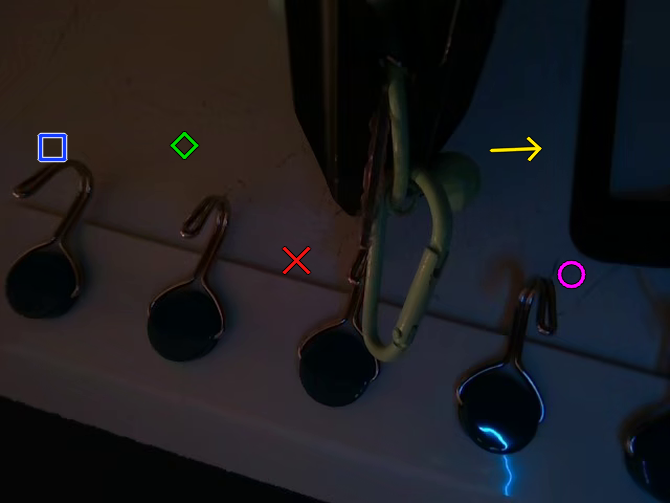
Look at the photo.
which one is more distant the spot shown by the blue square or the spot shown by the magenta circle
the spot shown by the blue square
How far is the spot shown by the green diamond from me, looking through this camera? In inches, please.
roughly 5.1 inches
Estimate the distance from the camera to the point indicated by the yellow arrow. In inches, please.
roughly 4.6 inches
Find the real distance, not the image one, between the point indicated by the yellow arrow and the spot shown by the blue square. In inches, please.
roughly 5.9 inches
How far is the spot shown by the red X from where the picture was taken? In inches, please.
roughly 4.7 inches
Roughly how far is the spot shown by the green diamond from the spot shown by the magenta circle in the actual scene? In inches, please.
roughly 4.7 inches
